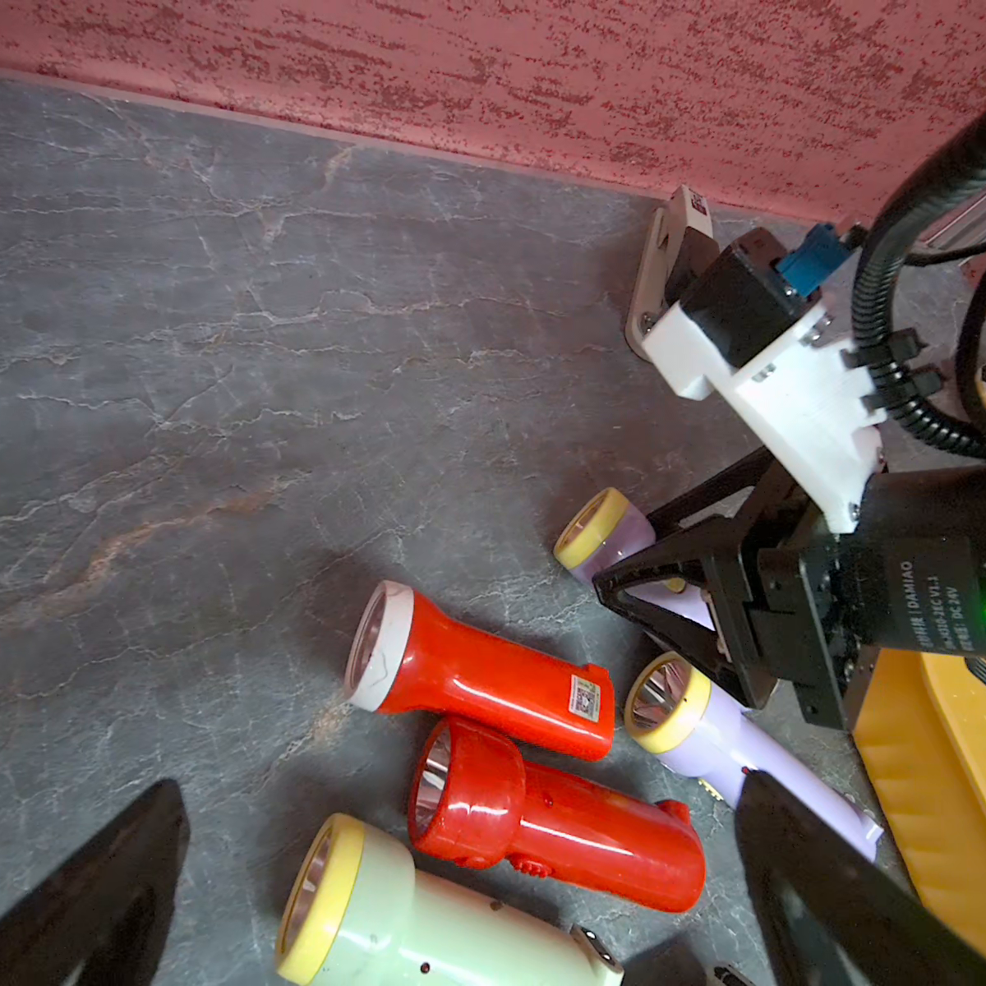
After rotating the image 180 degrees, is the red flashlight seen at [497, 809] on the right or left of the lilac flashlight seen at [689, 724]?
right
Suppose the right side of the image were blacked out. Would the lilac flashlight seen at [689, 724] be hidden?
yes
